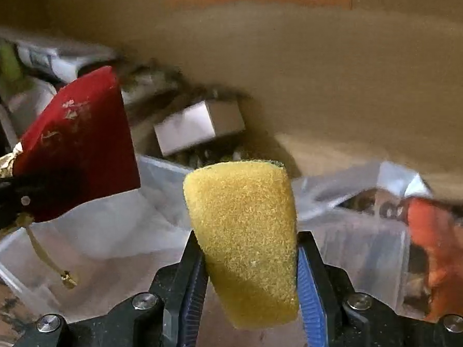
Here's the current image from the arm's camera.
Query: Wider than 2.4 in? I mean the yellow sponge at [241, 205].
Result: no
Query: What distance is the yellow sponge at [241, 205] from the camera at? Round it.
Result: 4 in
